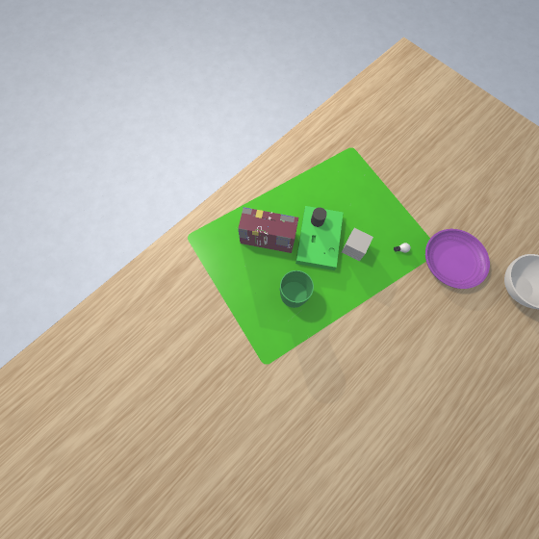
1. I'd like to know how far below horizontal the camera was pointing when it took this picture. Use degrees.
Approx. 71 degrees
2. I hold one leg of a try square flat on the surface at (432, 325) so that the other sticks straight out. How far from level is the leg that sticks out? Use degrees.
Approx. 90 degrees
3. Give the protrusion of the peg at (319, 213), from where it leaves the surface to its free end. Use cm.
Approx. 3.6 cm
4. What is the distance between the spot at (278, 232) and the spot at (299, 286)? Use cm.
Approx. 13.5 cm
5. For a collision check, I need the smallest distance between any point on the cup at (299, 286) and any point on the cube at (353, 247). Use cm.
Approx. 12.2 cm
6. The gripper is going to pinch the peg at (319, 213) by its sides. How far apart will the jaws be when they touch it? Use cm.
Approx. 3.2 cm
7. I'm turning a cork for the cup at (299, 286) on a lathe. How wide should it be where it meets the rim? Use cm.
Approx. 6.6 cm
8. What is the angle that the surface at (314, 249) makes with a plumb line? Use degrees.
Approx. 90 degrees
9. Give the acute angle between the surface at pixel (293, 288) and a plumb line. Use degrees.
Approx. 89 degrees
